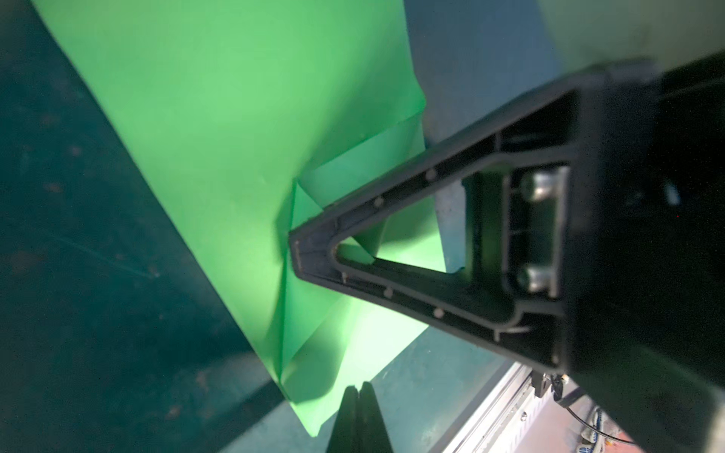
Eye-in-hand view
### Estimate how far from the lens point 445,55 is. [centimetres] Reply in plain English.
Estimated at 11.0 centimeters.

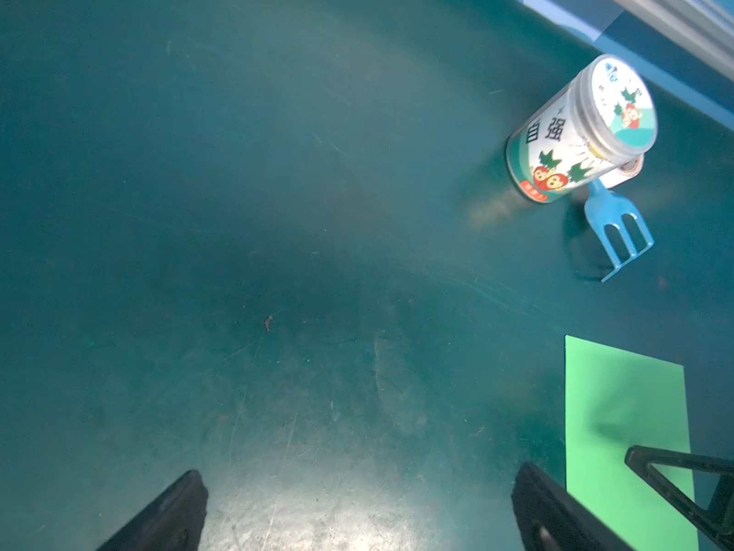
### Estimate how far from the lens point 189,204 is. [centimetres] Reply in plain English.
Estimated at 21.2 centimeters.

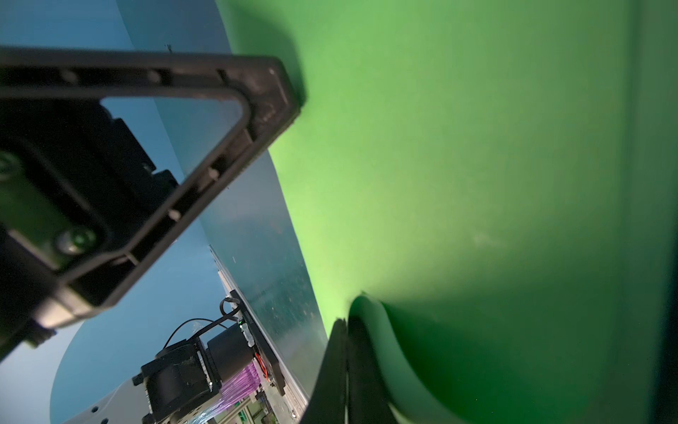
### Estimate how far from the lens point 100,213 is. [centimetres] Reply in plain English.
Estimated at 6.5 centimeters.

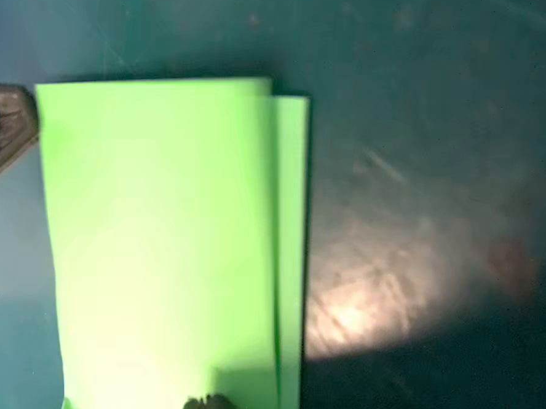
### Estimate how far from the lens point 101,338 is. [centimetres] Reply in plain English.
Estimated at 11.9 centimeters.

